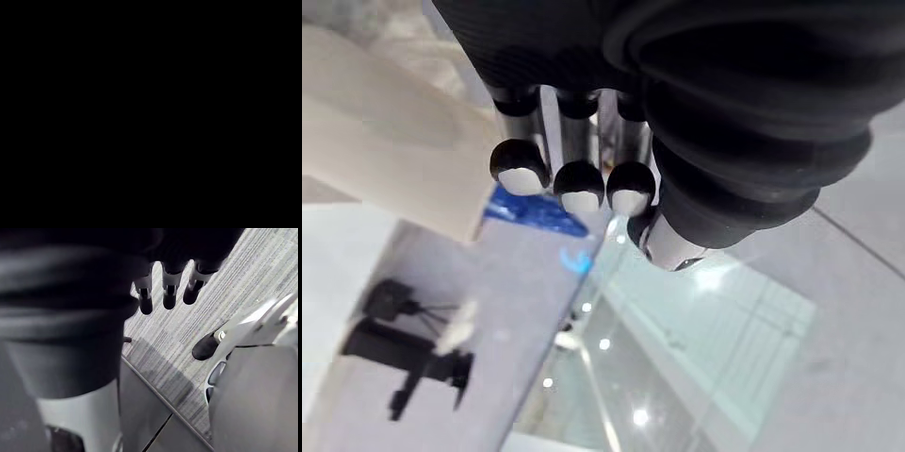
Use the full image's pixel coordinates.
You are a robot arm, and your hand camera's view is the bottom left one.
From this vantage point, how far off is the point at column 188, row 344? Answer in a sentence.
The point at column 188, row 344 appears at a camera distance of 61.3 centimeters.
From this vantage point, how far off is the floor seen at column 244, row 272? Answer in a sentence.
The floor seen at column 244, row 272 appears at a camera distance of 52.4 centimeters.
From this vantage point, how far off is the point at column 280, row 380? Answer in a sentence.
The point at column 280, row 380 appears at a camera distance of 9.7 centimeters.
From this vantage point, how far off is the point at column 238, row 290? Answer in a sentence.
The point at column 238, row 290 appears at a camera distance of 53.3 centimeters.
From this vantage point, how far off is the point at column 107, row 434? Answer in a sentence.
The point at column 107, row 434 appears at a camera distance of 6.6 centimeters.
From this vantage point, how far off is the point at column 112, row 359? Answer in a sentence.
The point at column 112, row 359 appears at a camera distance of 6.3 centimeters.
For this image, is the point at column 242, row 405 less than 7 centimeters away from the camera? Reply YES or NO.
NO
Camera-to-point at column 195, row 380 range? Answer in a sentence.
The point at column 195, row 380 sits 60.2 centimeters from the camera.
